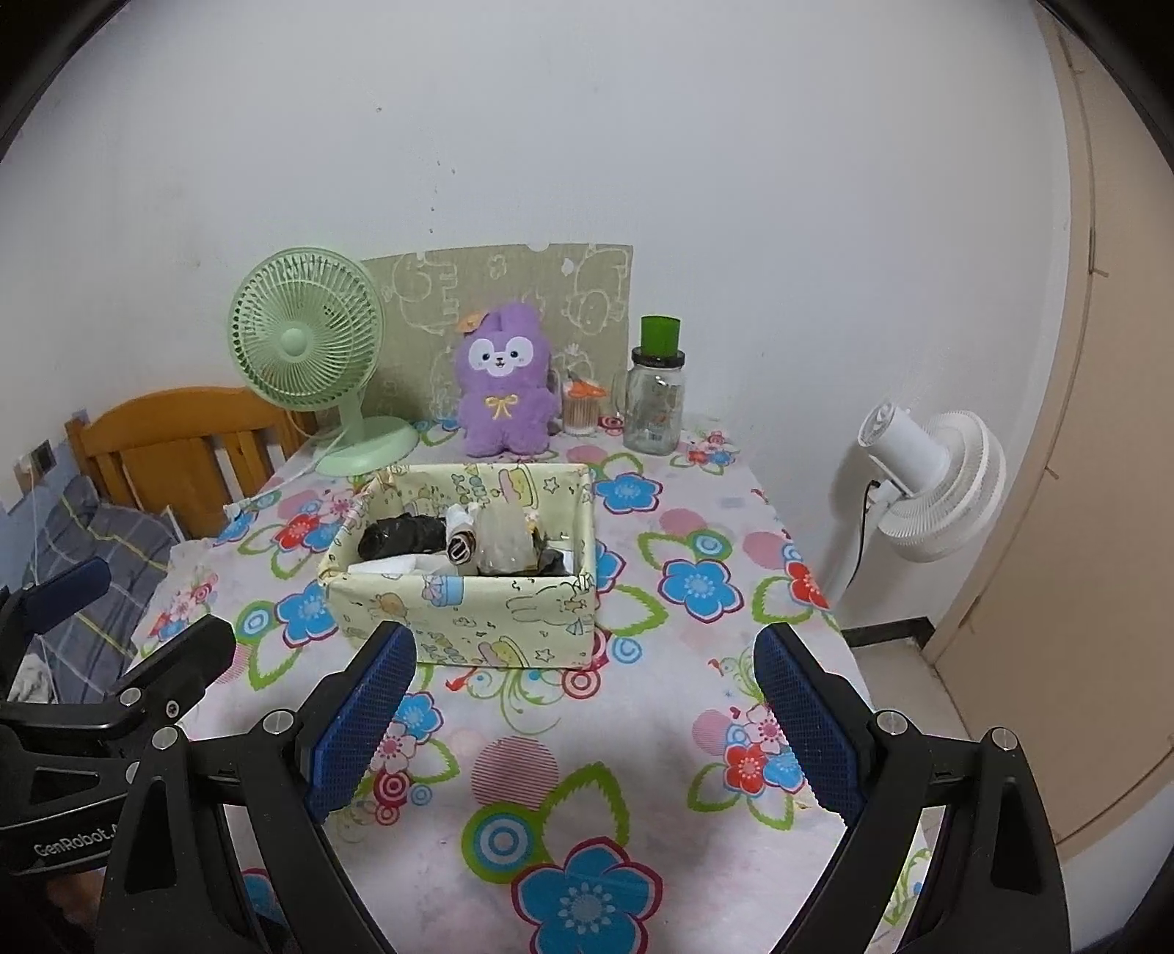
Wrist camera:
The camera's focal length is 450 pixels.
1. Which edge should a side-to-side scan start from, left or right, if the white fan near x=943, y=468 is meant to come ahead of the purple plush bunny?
right
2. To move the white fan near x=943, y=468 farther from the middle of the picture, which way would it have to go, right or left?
right
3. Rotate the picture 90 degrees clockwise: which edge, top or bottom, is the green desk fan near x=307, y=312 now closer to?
top
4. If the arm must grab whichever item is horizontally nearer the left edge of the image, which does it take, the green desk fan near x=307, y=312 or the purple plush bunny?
the green desk fan
